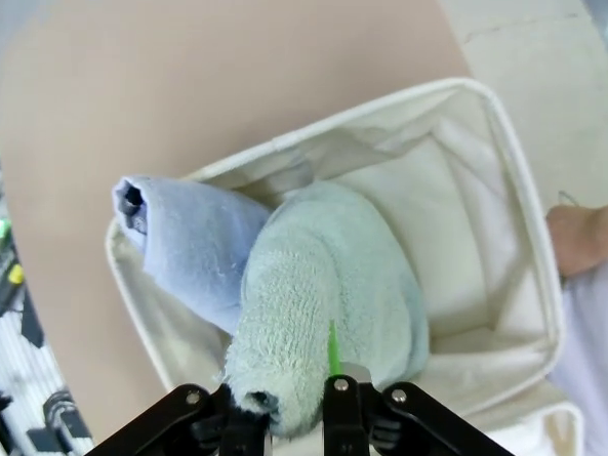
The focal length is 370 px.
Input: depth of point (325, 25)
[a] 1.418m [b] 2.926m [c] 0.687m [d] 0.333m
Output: d
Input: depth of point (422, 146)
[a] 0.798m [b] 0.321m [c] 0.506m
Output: b
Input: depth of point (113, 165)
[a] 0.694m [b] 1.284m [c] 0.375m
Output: c
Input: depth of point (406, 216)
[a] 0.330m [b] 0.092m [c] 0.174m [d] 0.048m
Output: a
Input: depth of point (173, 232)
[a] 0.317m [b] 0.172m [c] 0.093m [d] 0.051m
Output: b
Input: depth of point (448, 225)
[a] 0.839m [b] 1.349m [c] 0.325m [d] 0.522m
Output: c
